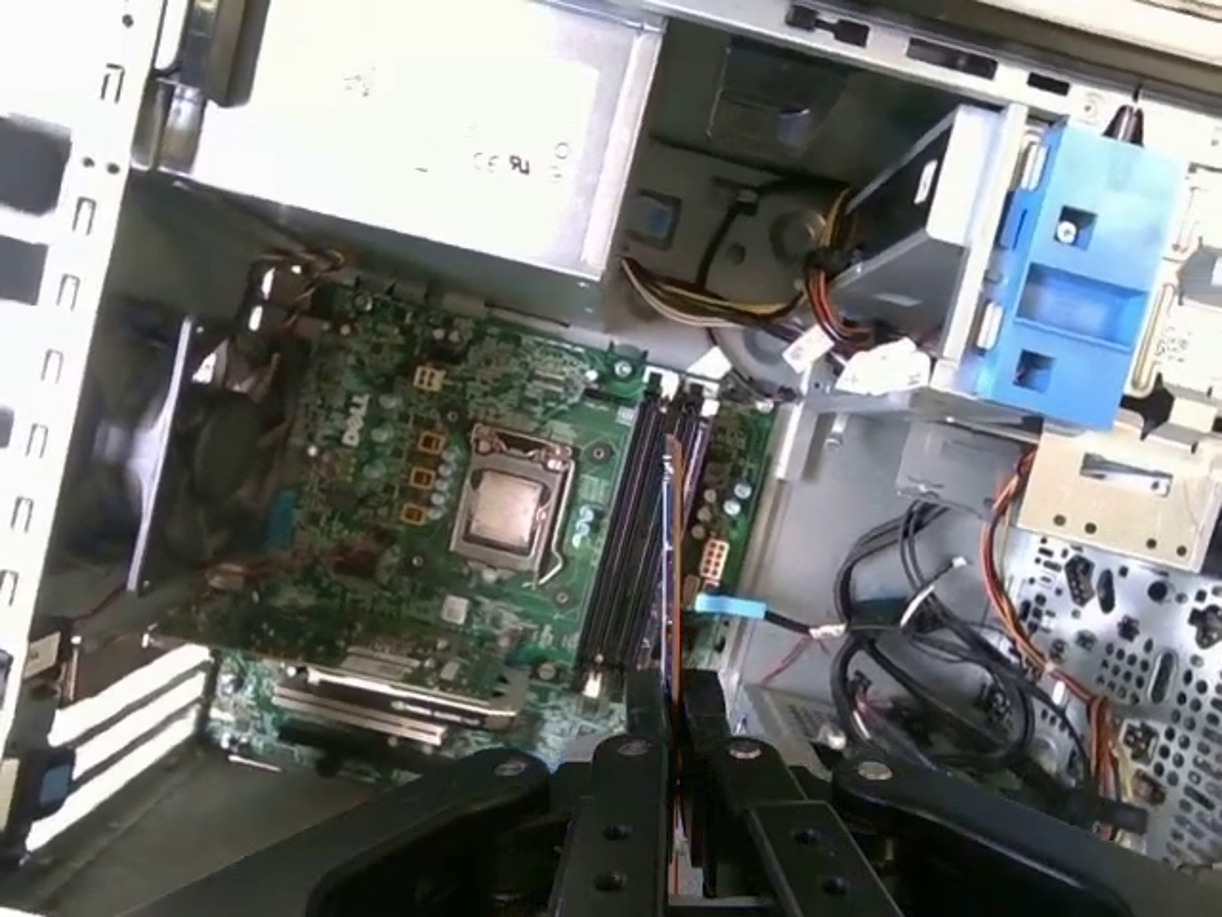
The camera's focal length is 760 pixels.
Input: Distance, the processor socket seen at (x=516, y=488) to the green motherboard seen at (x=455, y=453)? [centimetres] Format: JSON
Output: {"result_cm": 3}
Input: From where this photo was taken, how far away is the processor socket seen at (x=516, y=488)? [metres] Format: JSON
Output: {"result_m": 0.37}
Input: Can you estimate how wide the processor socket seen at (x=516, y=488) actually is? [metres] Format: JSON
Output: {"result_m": 0.05}
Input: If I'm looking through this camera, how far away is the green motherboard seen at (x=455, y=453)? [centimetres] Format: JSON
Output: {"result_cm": 37}
